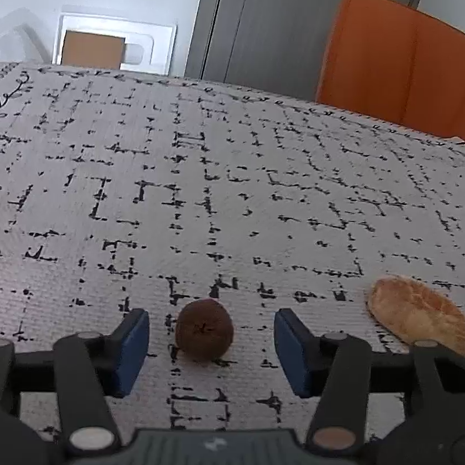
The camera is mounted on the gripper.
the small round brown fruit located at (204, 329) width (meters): 0.024
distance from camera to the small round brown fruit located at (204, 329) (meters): 0.164
